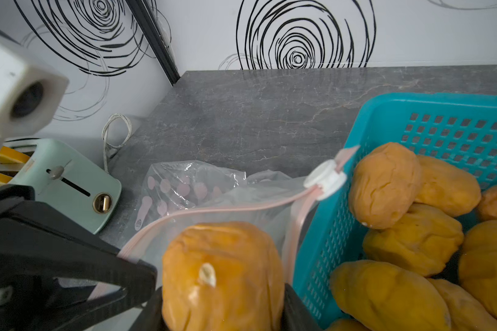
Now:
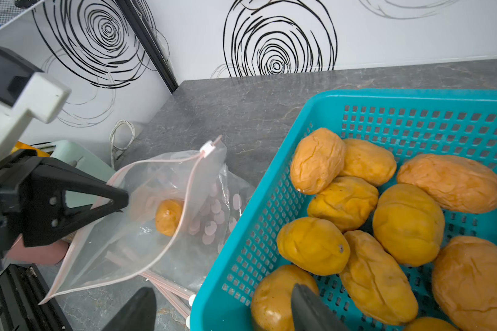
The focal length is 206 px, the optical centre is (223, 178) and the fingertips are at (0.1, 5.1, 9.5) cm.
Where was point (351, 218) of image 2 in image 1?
[433, 263]
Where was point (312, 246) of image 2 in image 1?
[405, 316]
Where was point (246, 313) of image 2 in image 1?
out of view
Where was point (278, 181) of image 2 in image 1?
[336, 211]
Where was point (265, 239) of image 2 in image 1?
[317, 287]
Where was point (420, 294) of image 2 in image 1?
out of view
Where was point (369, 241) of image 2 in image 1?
[470, 302]
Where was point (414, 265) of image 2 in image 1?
out of view
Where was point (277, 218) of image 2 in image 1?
[330, 258]
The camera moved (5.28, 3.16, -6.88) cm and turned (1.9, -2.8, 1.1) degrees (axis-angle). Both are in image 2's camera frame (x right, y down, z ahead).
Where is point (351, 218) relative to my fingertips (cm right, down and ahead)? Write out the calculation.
Same point in image 1: (433, 263)
Lens distortion: small
With the camera's turn undone = (433, 263) rotated by (-1.9, 2.8, -1.1) degrees = (460, 272)
Disparity in x = 460 - 351 = 109 px
Pixels from centre = 460 - 223 = 237 px
Depth = (focal length * move right - pixels from centre * move ahead) / disparity = (206 * 5.28 - 237 * (-6.88)) / 109 = (1087.68 - (-1630.56)) / 109 = 2718.24 / 109 = 24.9 cm
Right of the camera ~ 15.4 cm
Down from the camera ~ 4.6 cm
From the fingertips = (right, down, depth) - fingertips = (15.4, 4.6, 24.9) - (0.1, 5.1, 9.5) = (15.3, -0.5, 15.4) cm
Between the fingers? no
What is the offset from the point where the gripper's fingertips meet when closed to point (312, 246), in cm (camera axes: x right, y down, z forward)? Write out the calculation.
Same point in image 1: (405, 316)
Lens distortion: small
With the camera's turn undone = (405, 316) rotated by (-1.9, 2.8, -1.1) degrees = (431, 329)
Disparity in x = 431 - 312 = 119 px
Pixels from centre = 431 - 223 = 208 px
Depth = (focal length * move right - pixels from centre * move ahead) / disparity = (206 * 5.28 - 208 * (-6.88)) / 119 = (1087.68 - (-1431.04)) / 119 = 2518.72 / 119 = 21.2 cm
Right of the camera ~ 9.2 cm
Down from the camera ~ 6.6 cm
From the fingertips = (right, down, depth) - fingertips = (9.2, 6.6, 21.2) - (0.1, 5.1, 9.5) = (9.1, 1.5, 11.7) cm
Between the fingers? no
